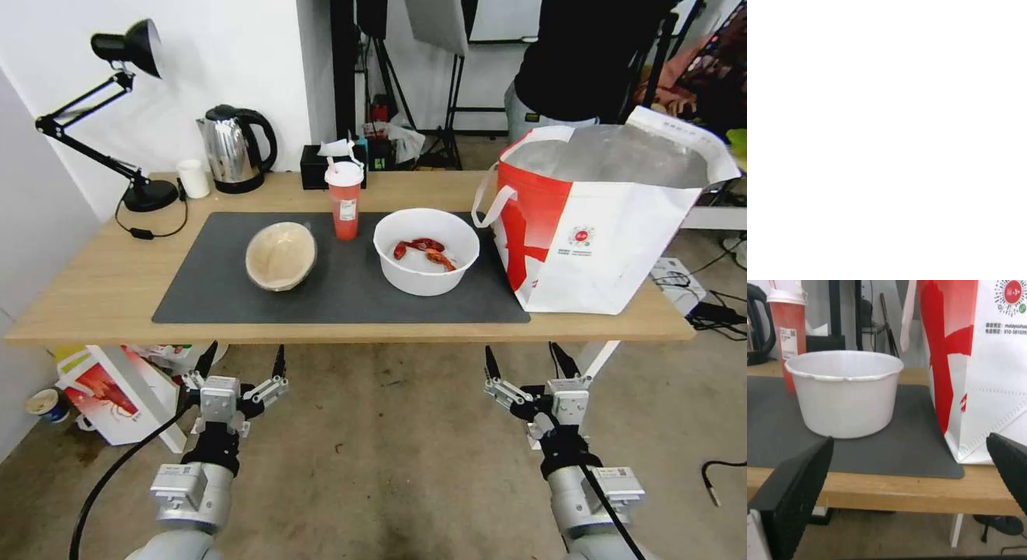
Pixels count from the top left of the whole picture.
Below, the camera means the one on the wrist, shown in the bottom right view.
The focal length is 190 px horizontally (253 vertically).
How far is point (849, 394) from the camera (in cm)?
30.5
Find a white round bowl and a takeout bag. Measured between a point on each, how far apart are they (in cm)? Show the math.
White round bowl: at (845, 391), depth ≈ 30.1 cm
Takeout bag: at (1011, 366), depth ≈ 26.4 cm
Gap in the image plane ≈ 24.3 cm
Depth gap = 30.1 - 26.4 = 3.7 cm
Total distance = sqrt(gap in the image plane^2 + depth gap^2) = sqrt(24.3^2 + 3.7^2) = 24.6 cm
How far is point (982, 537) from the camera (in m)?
1.251
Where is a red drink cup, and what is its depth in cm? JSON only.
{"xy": [787, 327], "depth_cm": 46.4}
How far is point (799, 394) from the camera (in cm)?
33.1
